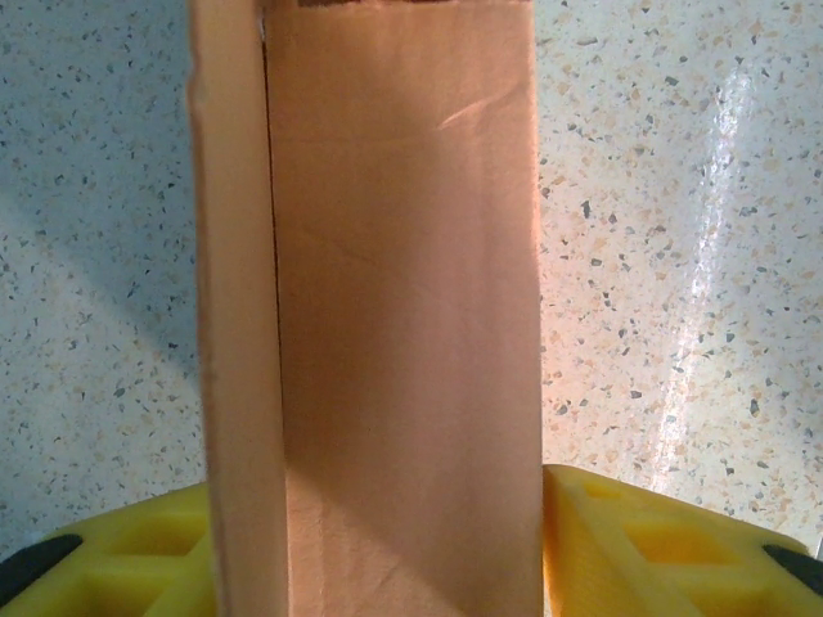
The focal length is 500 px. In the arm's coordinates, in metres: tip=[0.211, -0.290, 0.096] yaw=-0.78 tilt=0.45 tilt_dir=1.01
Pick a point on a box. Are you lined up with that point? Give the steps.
Box: at (367, 157)
Going straight down, the gripper lands at: (418, 491)
Error right in the image: about -0.005 m
Error up in the image: about 0.057 m
Image right, in the arm's axes = (cos(yaw), sin(yaw)) = (cos(-0.78), sin(-0.78)) = (0.711, -0.703)
Image up, in the arm's axes = (-sin(yaw), cos(yaw)) = (0.703, 0.711)
Move = error right * image right + error up * image up = -0.005 * (0.711, -0.703) + 0.057 * (0.703, 0.711) = (0.037, 0.044) m
Target = tip + move = (0.211, -0.290) + (0.037, 0.044) = (0.248, -0.246) m
Distance to move = sqrt(0.037^2 + 0.044^2) = 0.057 m
Lined up (within 0.02 m)? 0.057 >= 0.02, so no
